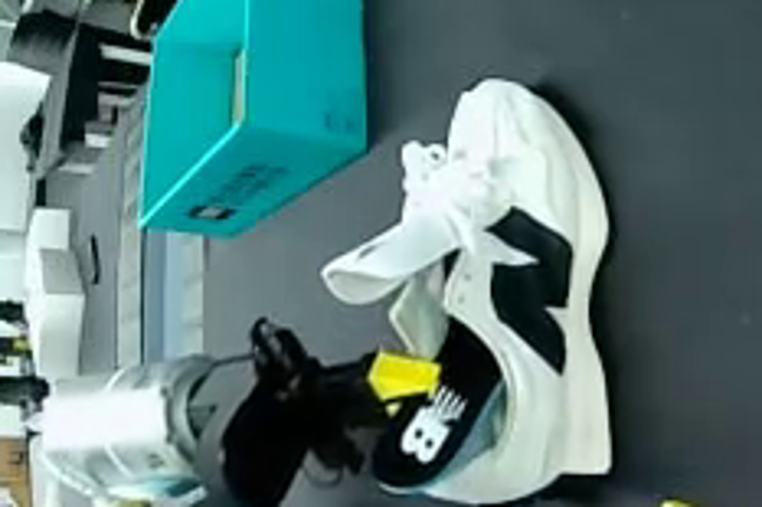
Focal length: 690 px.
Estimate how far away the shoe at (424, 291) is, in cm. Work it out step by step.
Physical size ≈ 16.2 cm
Edge pixels: (332, 293), (590, 289)
Apparent size = √((590 − 332)² + (293 − 289)²) = 258 px
Depth = focal length × physical size / apparent size = 690 × 16.2 / 258 = 43.3 cm
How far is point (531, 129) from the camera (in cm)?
45.0
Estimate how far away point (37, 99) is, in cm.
426.2
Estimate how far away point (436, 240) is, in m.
0.41
